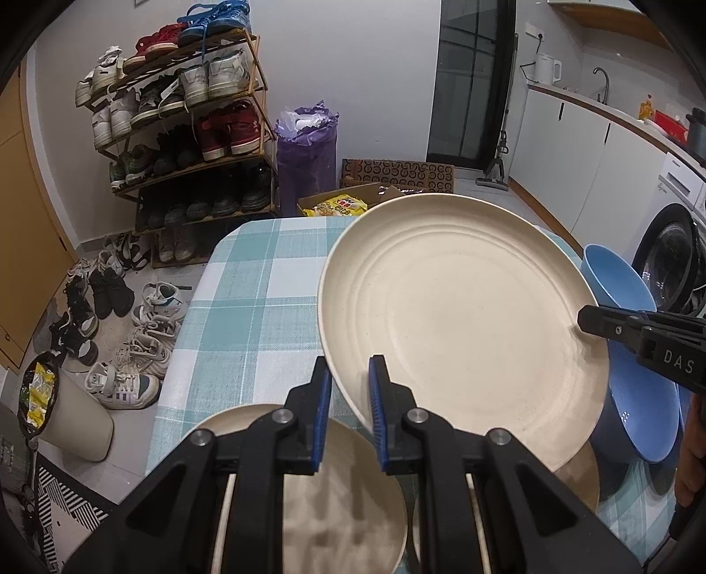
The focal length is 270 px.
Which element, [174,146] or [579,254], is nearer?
[174,146]

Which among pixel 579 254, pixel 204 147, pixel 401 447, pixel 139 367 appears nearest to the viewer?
pixel 401 447

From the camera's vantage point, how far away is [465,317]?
0.156 m

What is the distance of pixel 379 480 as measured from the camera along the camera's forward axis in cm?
17.1

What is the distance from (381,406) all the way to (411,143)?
3.805 ft

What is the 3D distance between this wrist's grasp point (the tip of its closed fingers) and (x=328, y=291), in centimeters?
3.9

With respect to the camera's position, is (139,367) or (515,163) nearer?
(139,367)

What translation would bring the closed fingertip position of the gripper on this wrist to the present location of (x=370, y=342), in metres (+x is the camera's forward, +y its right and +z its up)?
(0.010, 0.010, 0.009)

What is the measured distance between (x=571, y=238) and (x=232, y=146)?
174.4 centimetres

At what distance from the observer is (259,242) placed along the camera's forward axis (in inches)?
15.95

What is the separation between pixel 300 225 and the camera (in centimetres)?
43.7

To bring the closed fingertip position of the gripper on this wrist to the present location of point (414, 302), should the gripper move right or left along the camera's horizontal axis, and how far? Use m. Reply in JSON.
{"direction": "right", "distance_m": 0.038}

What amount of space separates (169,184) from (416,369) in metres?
1.190

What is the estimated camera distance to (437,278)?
16.9 centimetres

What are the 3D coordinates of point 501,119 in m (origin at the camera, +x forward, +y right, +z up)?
(1.390, 1.056, 1.210)

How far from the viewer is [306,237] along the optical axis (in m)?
0.414

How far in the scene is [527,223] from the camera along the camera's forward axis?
0.179 metres

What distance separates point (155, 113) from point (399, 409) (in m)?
0.967

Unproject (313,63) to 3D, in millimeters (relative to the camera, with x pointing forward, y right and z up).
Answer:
(720, -135, 837)

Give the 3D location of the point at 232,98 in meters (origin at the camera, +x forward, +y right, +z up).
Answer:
(0.593, -0.350, 0.577)

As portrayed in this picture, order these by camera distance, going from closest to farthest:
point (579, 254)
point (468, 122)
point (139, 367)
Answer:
point (139, 367) < point (579, 254) < point (468, 122)

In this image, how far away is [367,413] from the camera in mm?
109

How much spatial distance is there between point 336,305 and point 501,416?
0.362ft

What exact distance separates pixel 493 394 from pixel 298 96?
1083 millimetres

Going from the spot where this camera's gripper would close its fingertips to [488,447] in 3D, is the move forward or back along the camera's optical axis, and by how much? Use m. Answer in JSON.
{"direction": "back", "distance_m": 0.069}

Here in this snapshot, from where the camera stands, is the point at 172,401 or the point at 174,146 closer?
the point at 172,401

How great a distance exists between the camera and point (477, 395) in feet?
0.423
